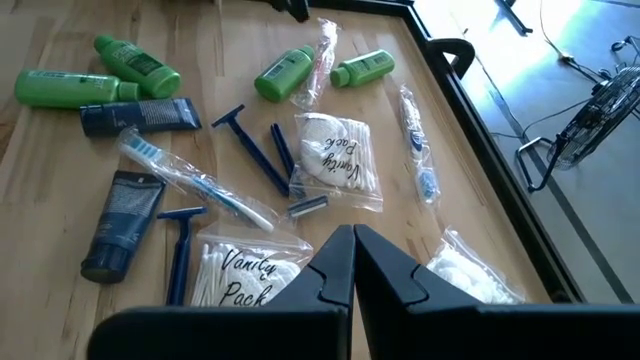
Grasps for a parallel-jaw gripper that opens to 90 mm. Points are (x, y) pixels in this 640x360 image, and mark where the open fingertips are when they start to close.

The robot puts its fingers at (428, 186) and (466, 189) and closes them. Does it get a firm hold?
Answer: No

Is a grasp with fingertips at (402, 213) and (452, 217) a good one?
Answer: No

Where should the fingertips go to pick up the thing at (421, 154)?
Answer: [[391, 134], [434, 141]]

